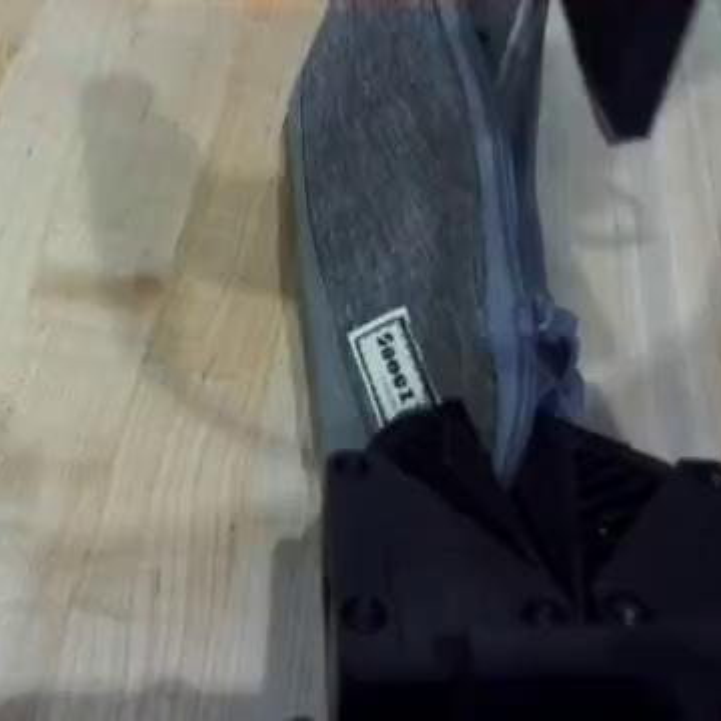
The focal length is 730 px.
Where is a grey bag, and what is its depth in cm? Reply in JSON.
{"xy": [437, 323], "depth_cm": 21.1}
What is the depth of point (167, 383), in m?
0.255
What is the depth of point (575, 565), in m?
0.139
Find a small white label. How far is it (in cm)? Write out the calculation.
Position in the image: (387, 353)
Edges: (361, 376), (420, 356)
Size in the image = sqrt((420 - 361)**2 + (376 - 356)**2) = 62 px
True size ~ 1.9 cm
Depth = focal length * true size / size in the image = 730 * 1.9 / 62 = 22.4 cm
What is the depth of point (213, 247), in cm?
28.6
